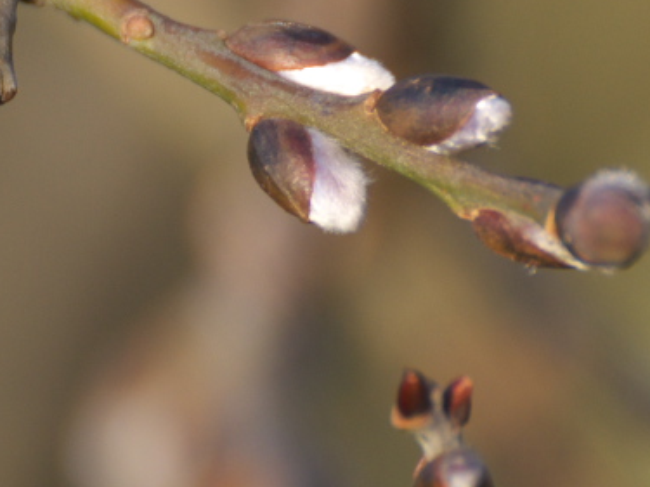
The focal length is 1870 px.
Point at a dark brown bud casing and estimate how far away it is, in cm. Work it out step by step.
Position in the image: (309, 58)
Endpoints: (229, 35), (390, 84)
Span in the image = sqrt((390 - 229)^2 + (84 - 35)^2) = 168 px
Physical span ≈ 1.0 cm
Distance from the camera = focal length * physical span / span in the image = 1870 * 1.0 / 168 = 11.1 cm
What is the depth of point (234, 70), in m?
0.11
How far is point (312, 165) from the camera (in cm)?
11.1
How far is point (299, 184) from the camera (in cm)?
11.0
